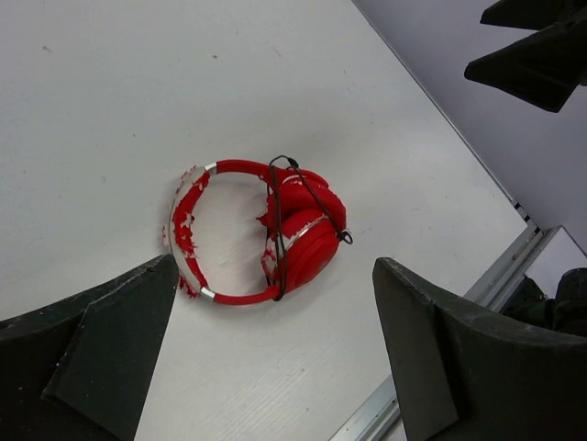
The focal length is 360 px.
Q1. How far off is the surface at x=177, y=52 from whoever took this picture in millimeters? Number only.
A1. 489

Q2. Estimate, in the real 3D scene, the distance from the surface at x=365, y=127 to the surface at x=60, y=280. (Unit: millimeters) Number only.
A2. 474

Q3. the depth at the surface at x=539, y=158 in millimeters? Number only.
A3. 671

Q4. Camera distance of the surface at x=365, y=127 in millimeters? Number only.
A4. 587

